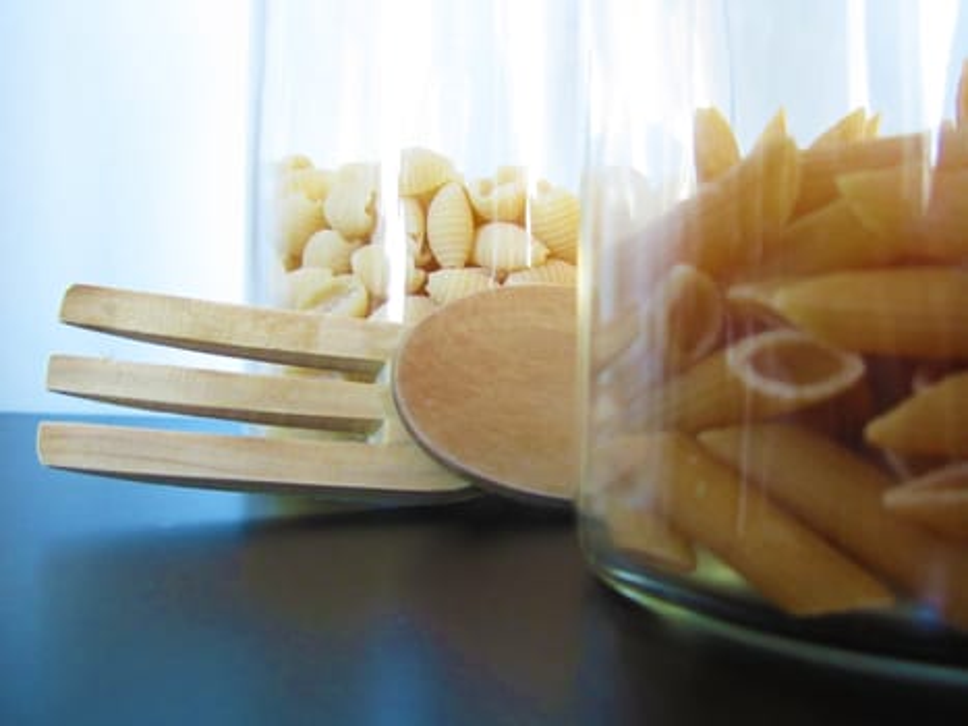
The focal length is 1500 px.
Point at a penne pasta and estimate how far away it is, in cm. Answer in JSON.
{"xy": [745, 527], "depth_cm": 22.4}
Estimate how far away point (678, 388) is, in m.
0.237
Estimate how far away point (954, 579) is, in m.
0.211
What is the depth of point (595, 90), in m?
0.281
